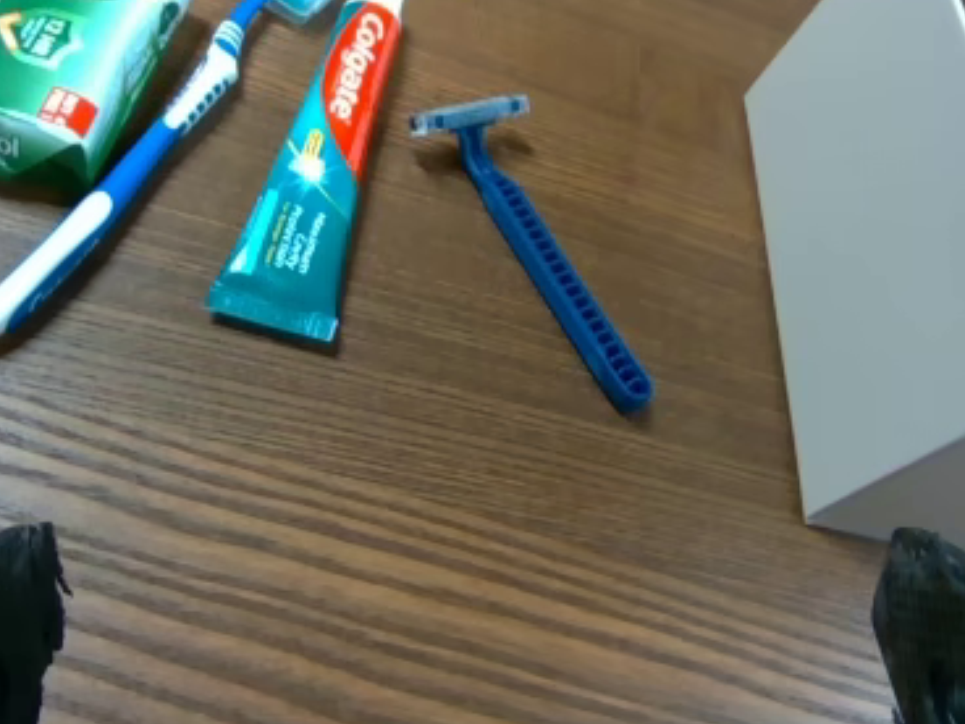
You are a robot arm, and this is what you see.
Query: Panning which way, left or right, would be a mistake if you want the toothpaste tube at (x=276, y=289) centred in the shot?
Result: Right.
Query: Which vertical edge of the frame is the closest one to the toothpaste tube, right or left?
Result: Left.
